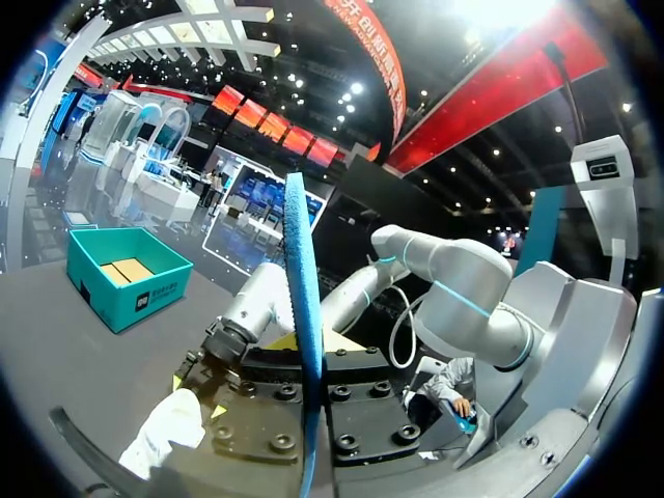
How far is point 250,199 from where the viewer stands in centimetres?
626.4

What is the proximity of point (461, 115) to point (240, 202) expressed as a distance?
20.049ft

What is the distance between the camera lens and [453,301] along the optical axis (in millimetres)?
279

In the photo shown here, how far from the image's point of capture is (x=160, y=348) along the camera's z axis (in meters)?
0.40

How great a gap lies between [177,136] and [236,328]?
6361 millimetres

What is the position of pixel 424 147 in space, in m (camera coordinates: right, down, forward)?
(2.352, -2.353, 4.379)

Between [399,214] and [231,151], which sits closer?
[399,214]

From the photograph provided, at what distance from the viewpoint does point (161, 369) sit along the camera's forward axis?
0.34m

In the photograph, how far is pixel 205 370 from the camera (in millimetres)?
335

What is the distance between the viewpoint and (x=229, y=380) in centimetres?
34.4

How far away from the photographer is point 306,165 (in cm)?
644.5

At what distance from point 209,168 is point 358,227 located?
18.945 feet

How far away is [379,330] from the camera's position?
7.869 feet

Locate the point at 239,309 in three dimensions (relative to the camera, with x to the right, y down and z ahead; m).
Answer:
(-0.178, 0.128, 0.423)

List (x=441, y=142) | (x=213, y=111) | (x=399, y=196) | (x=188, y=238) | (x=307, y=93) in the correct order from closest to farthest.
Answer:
(x=399, y=196)
(x=188, y=238)
(x=441, y=142)
(x=307, y=93)
(x=213, y=111)

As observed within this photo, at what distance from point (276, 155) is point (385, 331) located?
5.93 metres

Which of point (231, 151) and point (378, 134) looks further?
point (231, 151)

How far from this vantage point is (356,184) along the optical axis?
226.4 cm

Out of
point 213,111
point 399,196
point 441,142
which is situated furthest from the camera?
point 213,111

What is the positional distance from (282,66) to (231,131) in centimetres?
275.9

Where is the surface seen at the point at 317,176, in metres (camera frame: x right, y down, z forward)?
(-0.196, -2.187, 6.495)

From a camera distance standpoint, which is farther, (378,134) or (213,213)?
(213,213)

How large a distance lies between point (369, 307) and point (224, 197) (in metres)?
5.46
